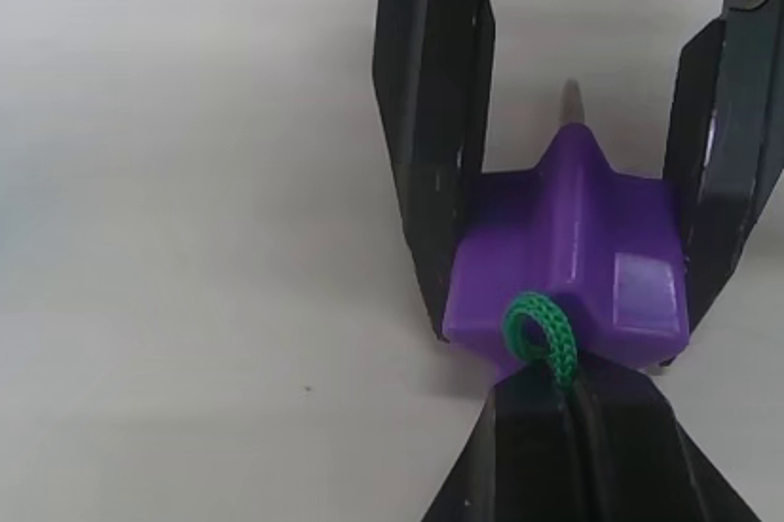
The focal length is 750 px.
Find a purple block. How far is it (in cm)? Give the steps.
Location: (574, 230)
Opposite edges: (458, 252), (678, 242)
Size in the image = √((678 - 458)² + (252 - 242)²) = 220 px
Physical size ≈ 3.0 cm
Depth = focal length · physical size / size in the image = 750 · 3.0 / 220 = 10.2 cm
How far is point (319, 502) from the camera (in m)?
0.102
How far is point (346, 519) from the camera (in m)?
0.101
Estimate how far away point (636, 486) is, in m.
0.066
